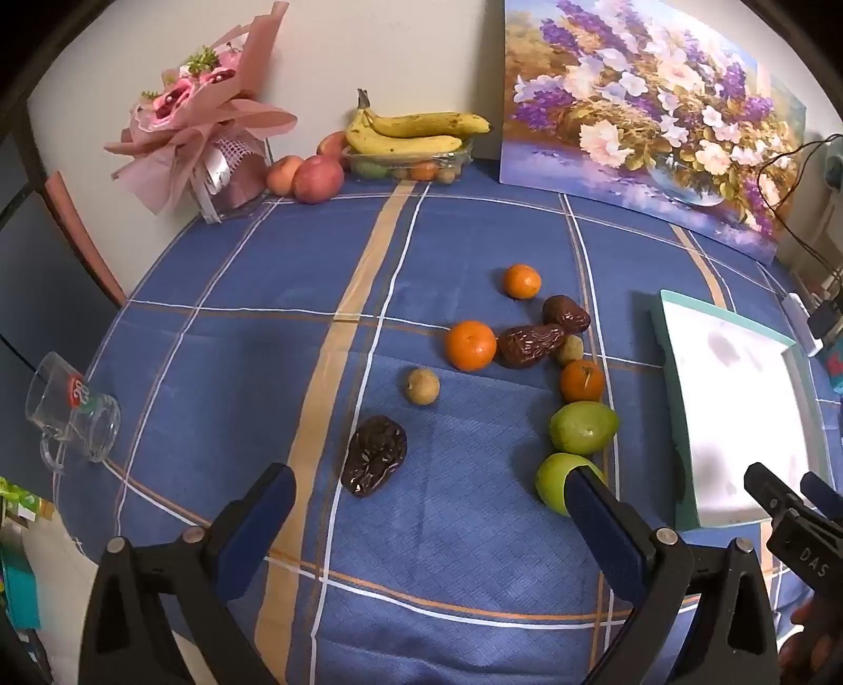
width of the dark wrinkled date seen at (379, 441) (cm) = 3.4
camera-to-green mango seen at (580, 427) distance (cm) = 19.4
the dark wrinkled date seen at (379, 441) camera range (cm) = 19.8
